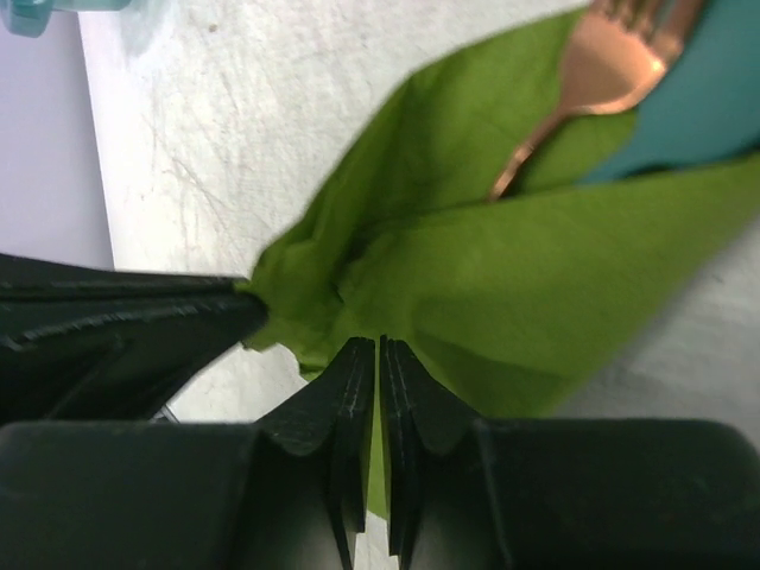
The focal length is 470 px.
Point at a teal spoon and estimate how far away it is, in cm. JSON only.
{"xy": [701, 119], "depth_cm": 9.2}
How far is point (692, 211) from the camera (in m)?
0.089
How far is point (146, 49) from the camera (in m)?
0.377
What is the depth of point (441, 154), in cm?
14.4
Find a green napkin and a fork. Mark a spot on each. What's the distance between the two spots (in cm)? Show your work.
Green napkin: pixel (518, 293), depth ≈ 11.9 cm
Fork: pixel (621, 50), depth ≈ 10.4 cm
Difference in the image plane ≈ 5.9 cm
Depth difference = 11.9 − 10.4 = 1.5 cm
Straight-line distance = √(difference in the image plane² + depth difference²) = √(5.9² + 1.5²) = 6.1 cm
